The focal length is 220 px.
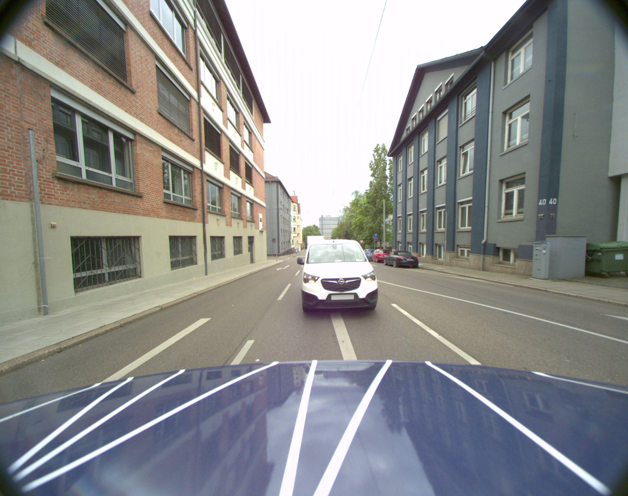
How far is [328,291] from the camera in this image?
4.62m

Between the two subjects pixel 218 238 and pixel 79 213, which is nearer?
pixel 79 213

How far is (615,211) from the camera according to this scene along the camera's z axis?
9890 mm

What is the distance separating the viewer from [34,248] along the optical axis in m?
4.95

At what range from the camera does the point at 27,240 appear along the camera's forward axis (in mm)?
4959

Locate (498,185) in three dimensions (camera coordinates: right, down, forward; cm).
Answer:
(1047, -372, 1263)

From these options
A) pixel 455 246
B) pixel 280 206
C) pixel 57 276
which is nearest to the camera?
pixel 57 276

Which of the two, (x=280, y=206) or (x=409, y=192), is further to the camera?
(x=280, y=206)

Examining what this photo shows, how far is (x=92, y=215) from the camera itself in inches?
254

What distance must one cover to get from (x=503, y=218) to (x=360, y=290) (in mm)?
12883

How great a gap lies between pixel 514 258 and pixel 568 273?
2674 millimetres

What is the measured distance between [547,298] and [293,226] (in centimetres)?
5858

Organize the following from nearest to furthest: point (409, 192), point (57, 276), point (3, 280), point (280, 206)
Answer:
point (3, 280)
point (57, 276)
point (409, 192)
point (280, 206)

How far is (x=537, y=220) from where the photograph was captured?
10396mm

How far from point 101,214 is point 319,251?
674cm

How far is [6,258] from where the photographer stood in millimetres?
4629

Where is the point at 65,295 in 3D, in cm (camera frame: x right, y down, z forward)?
(-646, 116, 569)

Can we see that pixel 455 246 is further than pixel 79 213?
Yes

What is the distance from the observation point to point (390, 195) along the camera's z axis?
131 ft

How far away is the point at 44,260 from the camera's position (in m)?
5.28

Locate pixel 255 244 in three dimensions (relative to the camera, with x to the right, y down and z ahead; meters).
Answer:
(-6.47, -0.70, 23.66)

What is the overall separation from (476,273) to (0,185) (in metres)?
19.0

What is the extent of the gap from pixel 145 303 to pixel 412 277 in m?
11.9
